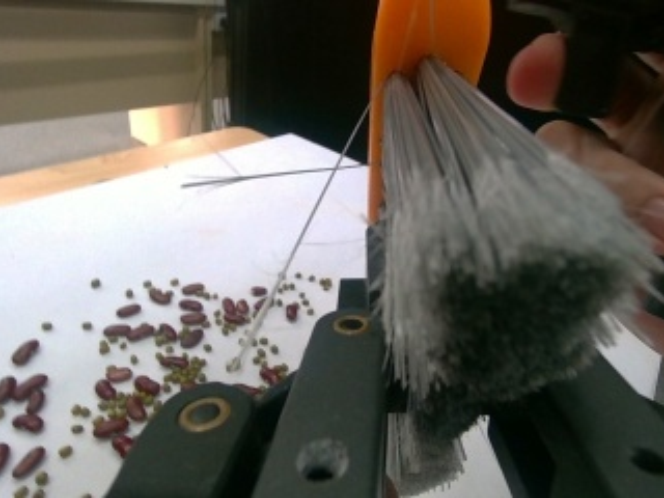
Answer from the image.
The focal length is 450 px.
- Give me the range from the camera to the point at x=79, y=202. Use meters.
- 0.427 meters
- please estimate depth for the point at x=200, y=339
Use meters.
- 0.299 meters
- Along the viewing direction, how far away is the point at x=42, y=291, in meters?
- 0.323 meters
- which one is more distant the point at x=92, y=274 or the point at x=310, y=96
- The point at x=310, y=96
- Determine the distance from the point at x=54, y=318 to the point at x=212, y=436. Use meters.
- 0.294 meters
- How far into the scene is the point at x=212, y=436, counting from the camera, in meters?
- 0.059 meters
- Estimate the true distance between the point at x=200, y=339 and the point at x=79, y=202. Use meters.
- 0.216 meters
